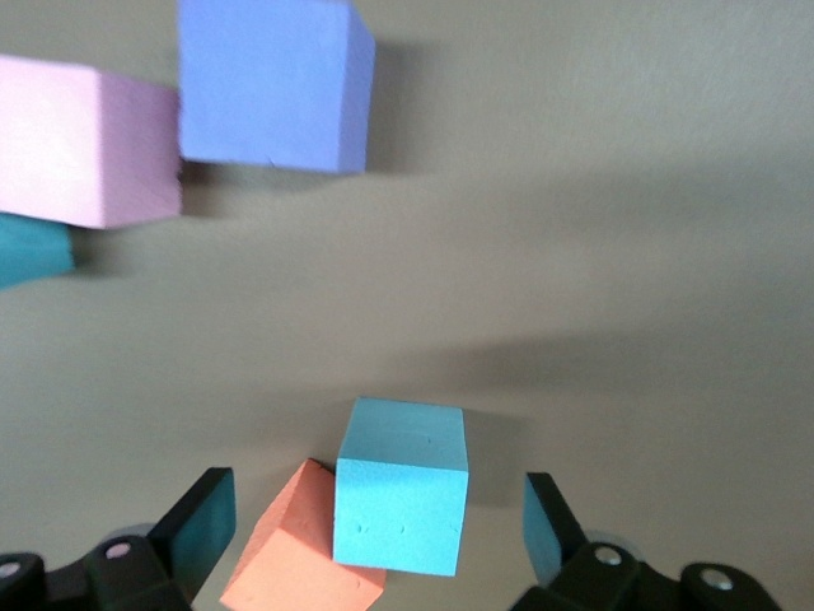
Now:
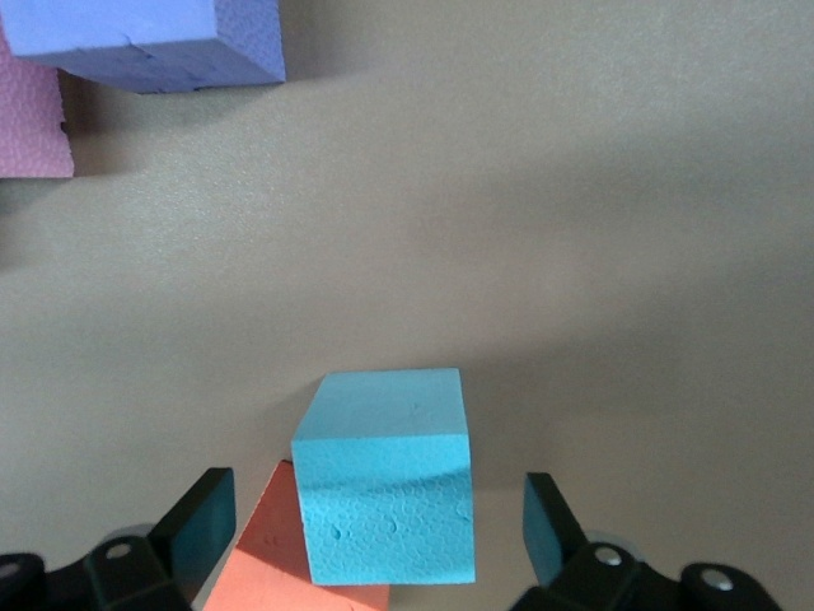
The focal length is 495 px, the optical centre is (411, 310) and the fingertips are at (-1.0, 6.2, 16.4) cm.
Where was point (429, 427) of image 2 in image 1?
[438, 461]
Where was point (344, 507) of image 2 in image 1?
[368, 509]
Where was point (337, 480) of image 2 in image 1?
[366, 490]
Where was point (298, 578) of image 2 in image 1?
[322, 556]
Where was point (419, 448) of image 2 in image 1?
[429, 476]
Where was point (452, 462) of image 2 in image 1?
[452, 489]
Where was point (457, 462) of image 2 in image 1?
[456, 489]
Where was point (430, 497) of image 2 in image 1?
[433, 511]
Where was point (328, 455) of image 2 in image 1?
[362, 471]
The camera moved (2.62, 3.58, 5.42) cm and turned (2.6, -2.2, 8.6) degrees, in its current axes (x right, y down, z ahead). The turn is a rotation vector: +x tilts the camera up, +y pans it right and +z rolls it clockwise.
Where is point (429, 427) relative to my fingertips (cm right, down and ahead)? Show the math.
Match in image 1: (438, 461)
Lens distortion: small
Corrected for the turn = (438, 461) rotated by (-2.6, 2.2, -8.6) degrees = (482, 479)
Disparity in x = 482 - 429 = 53 px
Pixels from centre = 482 - 411 = 71 px
Depth = (focal length * move right - pixels from centre * move ahead) / disparity = (495 * 2.62 - 71 * 5.42) / 53 = (1296.9 - 384.82) / 53 = 912.08 / 53 = 17.2 cm
Right of the camera = (x - centre x) * depth / focal length = (429 - 411) * 17.2 / 495 = 0.6 cm
Down from the camera = (y - centre y) * depth / focal length = (427 - 310) * 17.2 / 495 = 4.1 cm
From the fingertips = (right, down, depth) - fingertips = (0.6, 4.1, 17.2) - (-1.0, 6.2, 16.4) = (1.6, -2.1, 0.8) cm
Would closing now pinch that exact spot? no
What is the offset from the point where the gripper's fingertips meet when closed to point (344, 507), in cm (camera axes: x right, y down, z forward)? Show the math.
Match in image 1: (368, 509)
Lens distortion: small
Corrected for the turn = (368, 509) rotated by (-2.6, 2.2, -8.6) degrees = (419, 538)
Disparity in x = 419 - 344 = 75 px
Pixels from centre = 419 - 411 = 8 px
Depth = (focal length * move right - pixels from centre * move ahead) / disparity = (495 * 2.62 - 8 * 5.42) / 75 = (1296.9 - 43.36) / 75 = 1253.54 / 75 = 16.7 cm
Right of the camera = (x - centre x) * depth / focal length = (344 - 411) * 16.7 / 495 = -2.3 cm
Down from the camera = (y - centre y) * depth / focal length = (507 - 310) * 16.7 / 495 = 6.6 cm
From the fingertips = (right, down, depth) - fingertips = (-2.3, 6.6, 16.7) - (-1.0, 6.2, 16.4) = (-1.3, 0.4, 0.3) cm
Would closing now pinch that exact spot? yes
